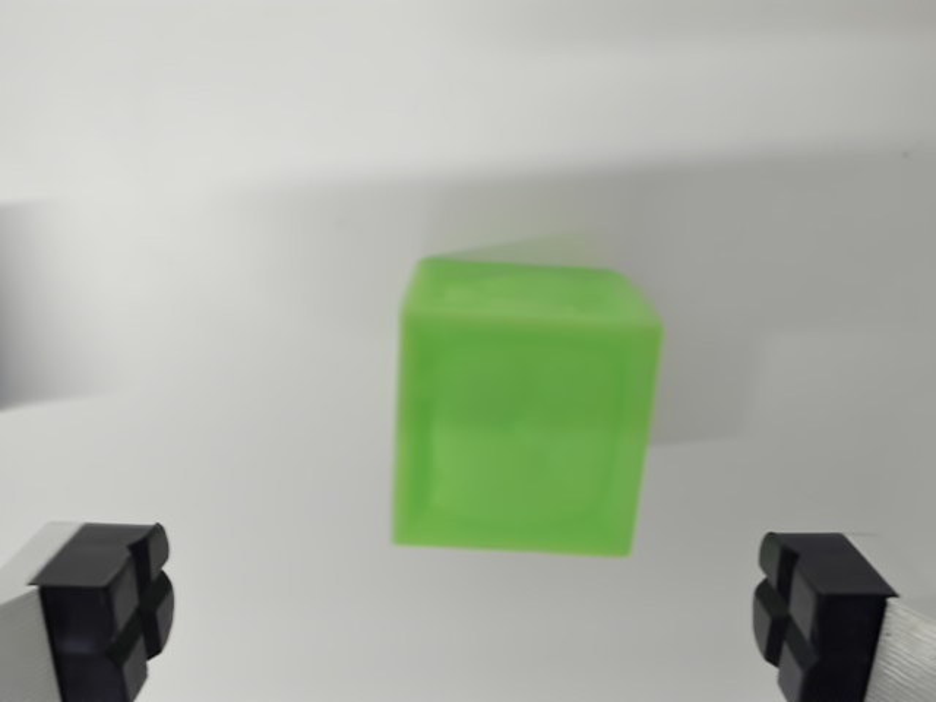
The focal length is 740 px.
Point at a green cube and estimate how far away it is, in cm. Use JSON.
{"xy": [528, 361], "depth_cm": 14.8}
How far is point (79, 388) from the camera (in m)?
0.207
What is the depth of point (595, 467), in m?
0.153
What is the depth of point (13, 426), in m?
0.210
